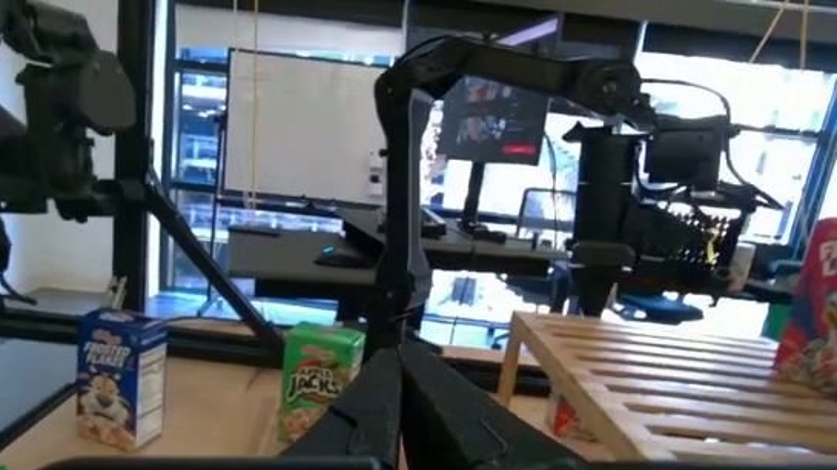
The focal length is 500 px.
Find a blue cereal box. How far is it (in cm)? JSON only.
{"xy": [122, 346], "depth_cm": 46.1}
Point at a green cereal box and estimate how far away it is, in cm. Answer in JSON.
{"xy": [323, 347], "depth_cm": 49.9}
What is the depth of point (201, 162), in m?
3.543
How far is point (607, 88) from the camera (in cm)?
51.2
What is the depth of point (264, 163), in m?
3.252
